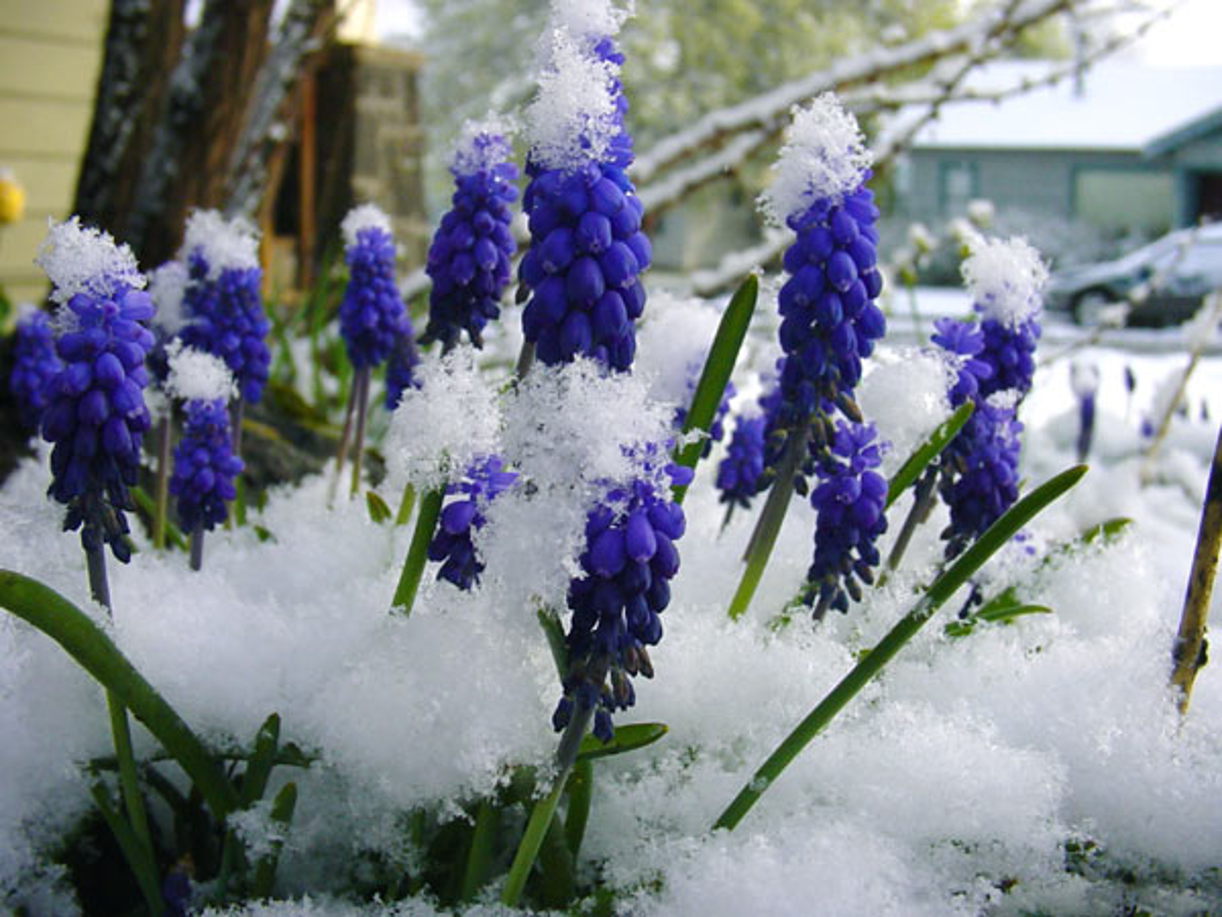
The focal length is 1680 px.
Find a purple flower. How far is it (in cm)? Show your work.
Pixel: (620, 598)
Opposite edges: (595, 734), (669, 465)
Span in pixels = √((669 − 595)² + (734 − 465)²) = 279 px
True span ≈ 4.0 cm
Distance = focal length × true span ÷ span in pixels = 1680 × 4.0 ÷ 279 = 24.1 cm
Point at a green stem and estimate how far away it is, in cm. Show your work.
Pixel: (897, 640)
Opposite edges: (717, 824), (1080, 465)
Span in pixels = √((1080 − 717)² + (824 − 465)²) = 511 px
True span ≈ 8.1 cm
Distance = focal length × true span ÷ span in pixels = 1680 × 8.1 ÷ 511 = 26.6 cm
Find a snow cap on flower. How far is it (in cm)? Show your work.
Pixel: (573, 106)
Opposite edges: (569, 170), (575, 37)
Span in pixels = √((575 − 569)² + (170 − 37)²) = 133 px
True span ≈ 2.1 cm
Distance = focal length × true span ÷ span in pixels = 1680 × 2.1 ÷ 133 = 26.5 cm
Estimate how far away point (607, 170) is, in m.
0.270
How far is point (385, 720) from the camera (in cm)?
28.5
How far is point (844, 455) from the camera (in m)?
0.327
